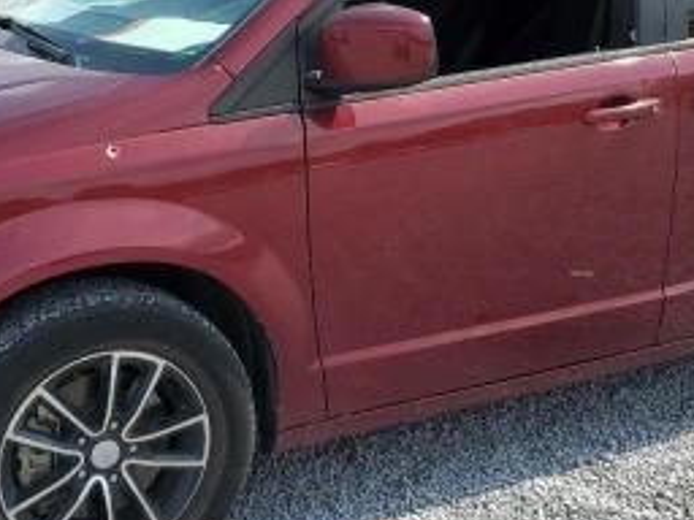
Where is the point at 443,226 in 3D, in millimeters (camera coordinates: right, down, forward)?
(247, -87, 3528)

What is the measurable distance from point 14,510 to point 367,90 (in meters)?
1.30

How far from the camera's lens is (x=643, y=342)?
158 inches

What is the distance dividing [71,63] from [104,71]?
15 cm

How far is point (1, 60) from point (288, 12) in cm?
79

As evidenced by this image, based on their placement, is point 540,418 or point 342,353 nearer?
point 342,353

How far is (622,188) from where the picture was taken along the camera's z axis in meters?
3.80

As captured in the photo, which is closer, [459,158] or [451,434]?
[459,158]

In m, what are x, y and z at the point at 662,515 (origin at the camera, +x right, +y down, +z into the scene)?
(0.85, 0.69, 3.70)

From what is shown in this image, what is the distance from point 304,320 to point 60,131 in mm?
761

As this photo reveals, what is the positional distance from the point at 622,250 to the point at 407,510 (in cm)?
94

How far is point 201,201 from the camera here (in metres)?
3.19

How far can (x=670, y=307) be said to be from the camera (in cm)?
402

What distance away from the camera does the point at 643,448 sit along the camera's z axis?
162 inches

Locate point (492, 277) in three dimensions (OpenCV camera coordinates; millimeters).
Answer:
(384, 46, 3643)

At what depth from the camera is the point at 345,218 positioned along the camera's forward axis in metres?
3.38

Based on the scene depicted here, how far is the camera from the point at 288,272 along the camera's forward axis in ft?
11.0

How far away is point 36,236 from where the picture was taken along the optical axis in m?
3.01

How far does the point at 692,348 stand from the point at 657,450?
0.33m

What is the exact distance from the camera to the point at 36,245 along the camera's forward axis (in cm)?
301

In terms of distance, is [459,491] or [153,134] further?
[459,491]
